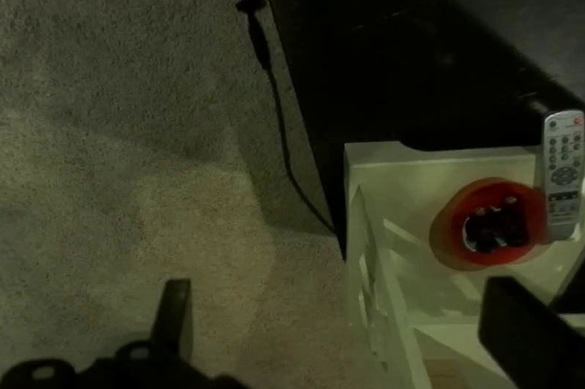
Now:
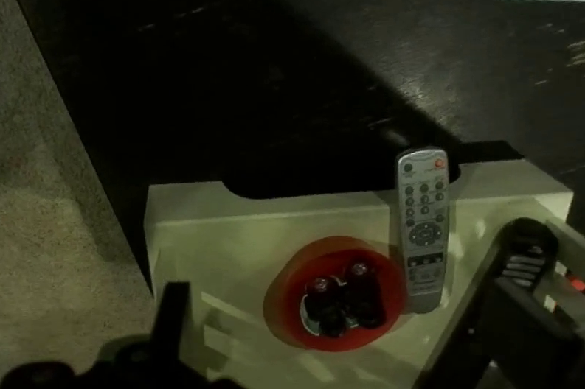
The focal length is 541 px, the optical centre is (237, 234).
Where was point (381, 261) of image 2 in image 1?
[528, 195]
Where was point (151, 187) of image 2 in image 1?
[346, 144]
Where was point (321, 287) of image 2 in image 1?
[480, 212]
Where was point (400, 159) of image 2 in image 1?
[546, 118]
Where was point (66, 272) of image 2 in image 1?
[235, 234]
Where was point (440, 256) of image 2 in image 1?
[576, 194]
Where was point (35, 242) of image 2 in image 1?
[213, 208]
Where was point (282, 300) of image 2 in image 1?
[447, 225]
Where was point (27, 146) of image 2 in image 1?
[217, 129]
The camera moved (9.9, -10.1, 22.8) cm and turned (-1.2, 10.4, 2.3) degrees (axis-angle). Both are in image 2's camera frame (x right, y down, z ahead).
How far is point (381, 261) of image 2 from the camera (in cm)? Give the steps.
Match in image 1: (528, 195)
Lens distortion: small
Corrected for the turn = (528, 195) rotated by (1.2, -10.4, -2.3) degrees = (410, 178)
Parallax in y = 178 - 261 = -83 px
Pixels from centre = 178 - 234 = -56 px
Depth = (focal length * move down - pixels from centre * move ahead) / parallax = (541 * (-10.1) - (-56) * 22.8) / (-83) = (-5464.1 - (-1276.8)) / (-83) = -4187.3 / (-83) = 50.4 cm
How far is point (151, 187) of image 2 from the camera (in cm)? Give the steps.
Match in image 1: (346, 144)
Lens distortion: small
Corrected for the turn = (346, 144) rotated by (1.2, -10.4, -2.3) degrees = (243, 132)
Parallax in x = 243 - 151 = 92 px
Pixels from centre = 243 - 237 = 6 px
Depth = (focal length * move right - pixels from centre * move ahead) / parallax = (541 * 9.9 - 6 * 22.8) / 92 = (5355.9 - 136.8) / 92 = 5219.1 / 92 = 56.7 cm
